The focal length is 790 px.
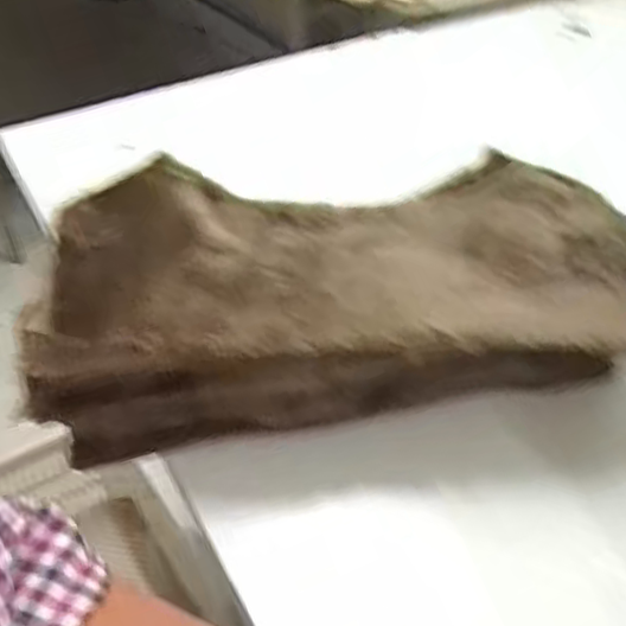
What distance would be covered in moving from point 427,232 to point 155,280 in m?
0.168

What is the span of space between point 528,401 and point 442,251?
0.106 meters

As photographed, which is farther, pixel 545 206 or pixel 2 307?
pixel 2 307

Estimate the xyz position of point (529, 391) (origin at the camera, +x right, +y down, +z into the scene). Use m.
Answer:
(0.132, 0.048, 0.488)

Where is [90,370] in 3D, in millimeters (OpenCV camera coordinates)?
(-123, 32, 439)

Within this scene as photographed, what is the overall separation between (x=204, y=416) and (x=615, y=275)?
25.0cm

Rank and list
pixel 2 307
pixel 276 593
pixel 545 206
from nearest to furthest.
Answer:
pixel 276 593 < pixel 545 206 < pixel 2 307

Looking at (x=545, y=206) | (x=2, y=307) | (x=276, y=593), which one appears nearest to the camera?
(x=276, y=593)

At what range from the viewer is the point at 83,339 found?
17.05 inches

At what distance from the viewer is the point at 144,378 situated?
0.443 metres

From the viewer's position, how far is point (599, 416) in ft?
1.593

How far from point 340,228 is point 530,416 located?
16.2 centimetres

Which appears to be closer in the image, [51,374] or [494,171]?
[51,374]

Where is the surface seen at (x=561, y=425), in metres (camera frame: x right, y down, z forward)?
(0.150, 0.068, 0.484)

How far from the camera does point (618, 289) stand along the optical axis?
1.486 feet

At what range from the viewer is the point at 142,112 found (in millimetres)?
879

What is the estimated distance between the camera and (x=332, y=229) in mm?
483

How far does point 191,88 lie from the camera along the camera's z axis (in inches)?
34.24

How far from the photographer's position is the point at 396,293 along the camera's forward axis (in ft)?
1.496

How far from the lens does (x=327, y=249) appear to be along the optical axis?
473mm

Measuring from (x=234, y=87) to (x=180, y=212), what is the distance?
468 mm

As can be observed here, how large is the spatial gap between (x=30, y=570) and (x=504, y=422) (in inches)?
11.62
